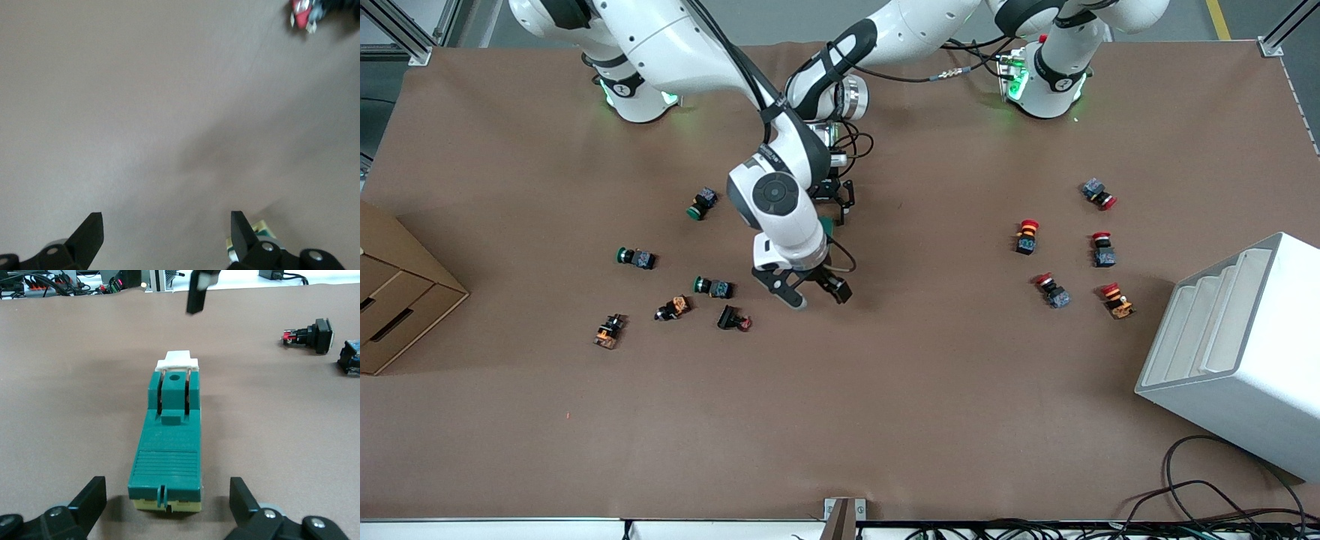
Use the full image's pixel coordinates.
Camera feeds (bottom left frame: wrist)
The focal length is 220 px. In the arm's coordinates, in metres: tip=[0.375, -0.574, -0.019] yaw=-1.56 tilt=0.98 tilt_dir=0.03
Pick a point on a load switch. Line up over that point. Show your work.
Load switch: pixel (169, 450)
Where the gripper would land: (168, 489)
Offset right in the image ≈ 0.004 m
Offset up in the image ≈ 0.005 m
Image right, in the arm's axes = (cos(yaw), sin(yaw)) = (cos(-1.56), sin(-1.56)) = (0.011, -1.000)
Image up, in the arm's axes = (-sin(yaw), cos(yaw)) = (1.000, 0.011)
Move = offset right × image right + offset up × image up = 0.004 × (0.011, -1.000) + 0.005 × (1.000, 0.011) = (0.005, -0.004) m
Goal = tip + move = (0.375, -0.574) + (0.005, -0.004) = (0.380, -0.578) m
Length of the move = √(0.005² + (-0.004)²) = 0.006 m
Already lined up (within 0.02 m)? 0.006 < 0.02, so yes
